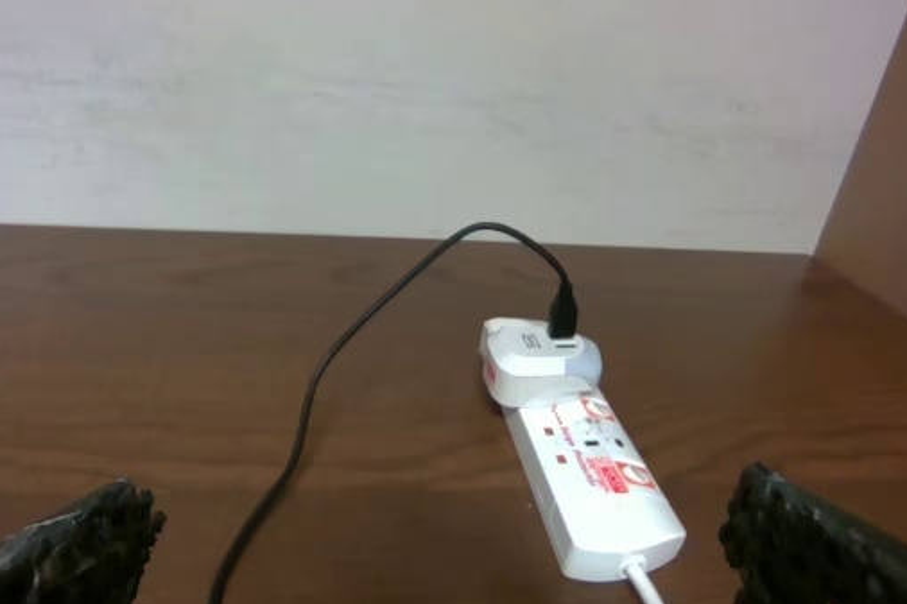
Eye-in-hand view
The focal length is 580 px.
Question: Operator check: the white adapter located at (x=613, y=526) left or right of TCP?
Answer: Right

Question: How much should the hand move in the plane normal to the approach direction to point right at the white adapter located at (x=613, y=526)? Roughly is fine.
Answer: 9 cm right, 14 cm down

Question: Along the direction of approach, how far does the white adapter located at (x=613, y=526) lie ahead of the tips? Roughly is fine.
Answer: 14 cm

